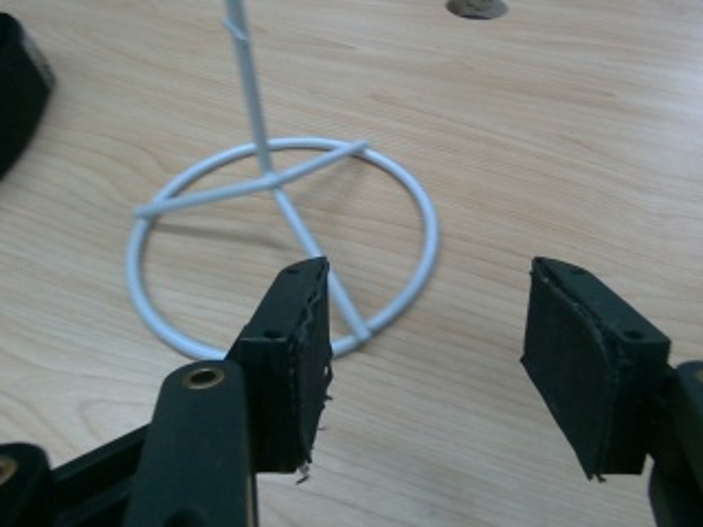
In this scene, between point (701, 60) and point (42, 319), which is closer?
point (42, 319)

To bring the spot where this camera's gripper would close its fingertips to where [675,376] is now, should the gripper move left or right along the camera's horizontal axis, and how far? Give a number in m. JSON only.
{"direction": "right", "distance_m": 0.029}

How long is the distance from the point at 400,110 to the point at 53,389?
0.701ft

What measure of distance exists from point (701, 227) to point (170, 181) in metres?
0.254

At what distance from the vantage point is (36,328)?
7.55 inches

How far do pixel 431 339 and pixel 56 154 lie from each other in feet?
0.730

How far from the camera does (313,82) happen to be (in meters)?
0.300

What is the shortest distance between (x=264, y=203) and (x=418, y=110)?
0.109 m

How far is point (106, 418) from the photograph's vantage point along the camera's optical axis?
166 mm

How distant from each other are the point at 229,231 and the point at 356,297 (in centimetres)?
6.9

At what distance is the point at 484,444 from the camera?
151 millimetres

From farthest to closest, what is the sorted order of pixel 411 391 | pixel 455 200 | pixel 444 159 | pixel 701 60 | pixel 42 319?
pixel 701 60
pixel 444 159
pixel 455 200
pixel 42 319
pixel 411 391

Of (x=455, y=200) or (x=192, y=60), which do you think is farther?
(x=192, y=60)

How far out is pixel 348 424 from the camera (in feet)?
0.520

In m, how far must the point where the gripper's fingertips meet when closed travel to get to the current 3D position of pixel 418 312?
0.075

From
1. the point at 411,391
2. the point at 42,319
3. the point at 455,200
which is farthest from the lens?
the point at 455,200

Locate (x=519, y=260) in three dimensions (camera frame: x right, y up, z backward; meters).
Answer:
(0.072, 0.001, -0.198)

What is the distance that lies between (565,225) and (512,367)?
0.262ft

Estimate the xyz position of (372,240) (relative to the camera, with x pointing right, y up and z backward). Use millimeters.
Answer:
(10, 10, -211)

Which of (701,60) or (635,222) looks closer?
(635,222)

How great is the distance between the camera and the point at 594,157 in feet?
0.787

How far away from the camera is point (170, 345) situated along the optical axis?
0.181m

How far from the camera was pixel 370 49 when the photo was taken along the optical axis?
1.066 ft

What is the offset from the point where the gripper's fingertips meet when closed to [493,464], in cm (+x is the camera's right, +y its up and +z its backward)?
(2.7, -5.5, -3.6)

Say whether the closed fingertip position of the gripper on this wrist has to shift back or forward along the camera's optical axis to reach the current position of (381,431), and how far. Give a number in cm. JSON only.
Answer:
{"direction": "forward", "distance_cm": 4.5}

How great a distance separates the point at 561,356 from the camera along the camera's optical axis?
0.085 m

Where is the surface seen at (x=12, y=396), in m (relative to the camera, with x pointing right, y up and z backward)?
(-0.117, -0.046, -0.174)
